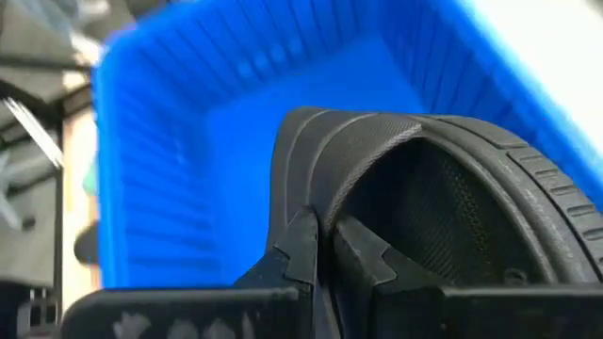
Query: Between the point at (x=264, y=261) and the point at (x=586, y=160), which is further from where the shot was taken?
Result: point at (x=586, y=160)
Query: The point at (x=502, y=268) is how far from the point at (x=465, y=61)? (in centimetres) Digits only.
Result: 27.0
Query: Compute the norm of the vector from the point at (x=264, y=261) to the point at (x=439, y=213). (in centimetres) Digits only.
Result: 7.4
Query: how far the point at (x=299, y=253) from the point at (x=586, y=160)
(in centimetres) Digits only.
Result: 25.2
Query: the depth at the point at (x=439, y=213)? (in centimetres) Digits only.
Result: 11.2
Query: Estimate depth: the point at (x=243, y=251). (in centimetres) Digits only.
Result: 47.1
Query: Checking: how far is the point at (x=502, y=268) from my camera right now? (in centimetres) Digits only.
Result: 9.1
